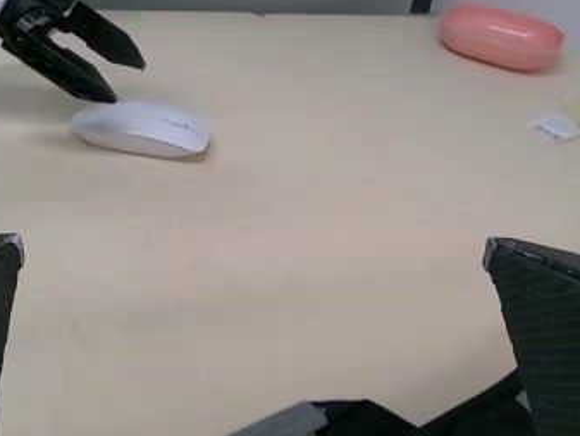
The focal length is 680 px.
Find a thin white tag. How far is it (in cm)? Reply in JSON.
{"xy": [561, 128], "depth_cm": 65.7}
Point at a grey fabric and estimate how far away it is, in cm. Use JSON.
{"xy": [290, 426], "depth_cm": 32.3}
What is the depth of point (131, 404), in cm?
32.9
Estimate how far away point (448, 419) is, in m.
0.301
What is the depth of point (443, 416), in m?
0.304
